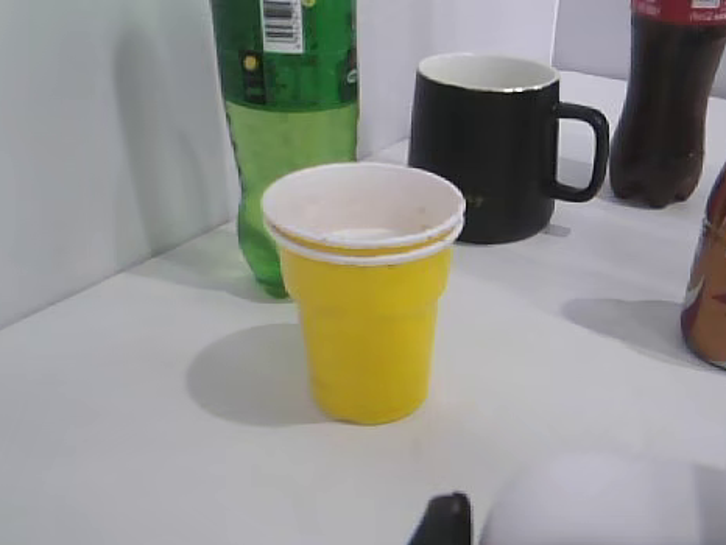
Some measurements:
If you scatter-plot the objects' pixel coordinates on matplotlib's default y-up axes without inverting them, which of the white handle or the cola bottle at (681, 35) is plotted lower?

the cola bottle

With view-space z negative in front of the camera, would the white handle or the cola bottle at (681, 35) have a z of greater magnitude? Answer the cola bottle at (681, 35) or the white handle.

the cola bottle

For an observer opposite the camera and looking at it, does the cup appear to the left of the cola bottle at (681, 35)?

no

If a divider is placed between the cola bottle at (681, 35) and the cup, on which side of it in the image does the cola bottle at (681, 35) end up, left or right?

right

